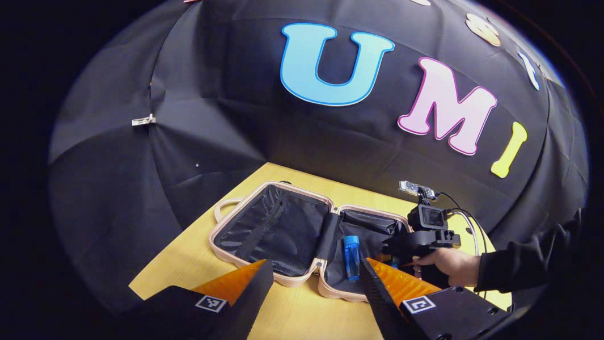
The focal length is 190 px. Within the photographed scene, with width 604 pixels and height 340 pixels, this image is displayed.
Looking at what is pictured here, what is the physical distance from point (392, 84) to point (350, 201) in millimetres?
486

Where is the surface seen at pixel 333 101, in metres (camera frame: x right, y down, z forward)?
(0.090, -0.233, 0.499)

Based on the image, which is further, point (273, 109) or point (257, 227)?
point (273, 109)

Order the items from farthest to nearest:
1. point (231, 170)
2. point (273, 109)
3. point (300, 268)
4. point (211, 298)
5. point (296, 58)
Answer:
1. point (231, 170)
2. point (273, 109)
3. point (296, 58)
4. point (300, 268)
5. point (211, 298)

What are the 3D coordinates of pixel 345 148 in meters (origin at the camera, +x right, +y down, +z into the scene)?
(0.150, -0.087, 0.619)

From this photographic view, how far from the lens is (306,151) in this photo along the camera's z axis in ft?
2.265

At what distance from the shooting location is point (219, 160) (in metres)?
0.734

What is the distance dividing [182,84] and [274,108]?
0.388 meters

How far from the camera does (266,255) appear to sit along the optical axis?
1.104 feet

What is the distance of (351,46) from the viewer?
1.263ft

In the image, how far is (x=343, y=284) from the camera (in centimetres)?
30.7

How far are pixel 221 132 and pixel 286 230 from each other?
520mm

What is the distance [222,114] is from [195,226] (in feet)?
1.566

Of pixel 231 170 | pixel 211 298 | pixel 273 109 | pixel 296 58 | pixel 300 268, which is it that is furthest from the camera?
pixel 231 170

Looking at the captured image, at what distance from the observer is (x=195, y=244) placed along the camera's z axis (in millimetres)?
360

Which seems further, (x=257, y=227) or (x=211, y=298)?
(x=257, y=227)

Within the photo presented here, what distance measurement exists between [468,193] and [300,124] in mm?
784

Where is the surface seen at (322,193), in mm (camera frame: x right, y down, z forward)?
(80, 103, 684)

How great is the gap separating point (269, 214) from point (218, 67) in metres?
0.606

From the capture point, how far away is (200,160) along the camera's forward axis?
0.682 m

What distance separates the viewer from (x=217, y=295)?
0.077 metres

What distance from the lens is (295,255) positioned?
0.348 m
